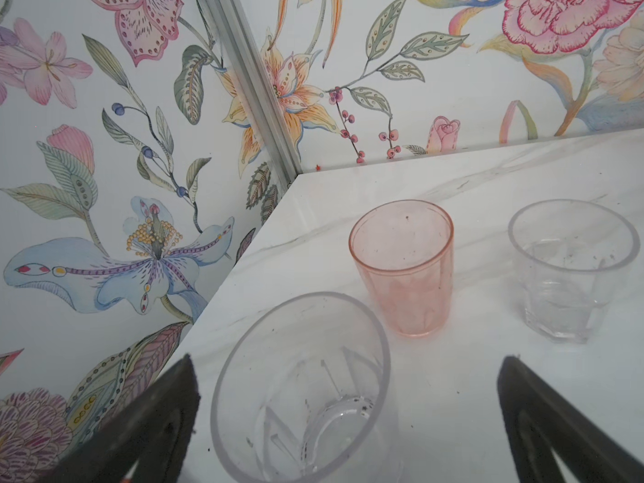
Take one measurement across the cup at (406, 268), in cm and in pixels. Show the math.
Actual size ≈ 6.3 cm
Opposite edges: (357, 267), (452, 269)
Size in the image = √((452 - 357)² + (269 - 267)²) = 95 px
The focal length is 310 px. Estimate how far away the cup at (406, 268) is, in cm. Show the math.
Distance = focal length · actual size / size in the image = 310 · 6.3 / 95 = 20.6 cm
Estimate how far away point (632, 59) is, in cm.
38.3
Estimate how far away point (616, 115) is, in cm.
41.5
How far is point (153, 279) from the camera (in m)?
0.343
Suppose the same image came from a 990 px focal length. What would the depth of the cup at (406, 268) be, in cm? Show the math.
Distance = focal length · actual size / size in the image = 990 · 6.3 / 95 = 65.7 cm
